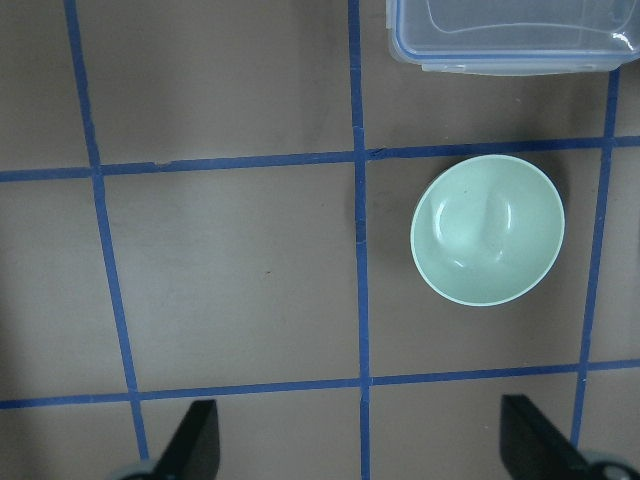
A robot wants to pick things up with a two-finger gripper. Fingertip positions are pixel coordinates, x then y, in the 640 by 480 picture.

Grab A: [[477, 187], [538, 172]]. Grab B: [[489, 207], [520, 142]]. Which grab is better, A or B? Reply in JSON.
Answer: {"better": "B", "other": "slips"}

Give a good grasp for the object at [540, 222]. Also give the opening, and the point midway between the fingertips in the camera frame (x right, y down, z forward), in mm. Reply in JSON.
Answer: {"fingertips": [[488, 206], [527, 152]], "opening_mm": 57, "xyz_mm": [168, -54, 421]}

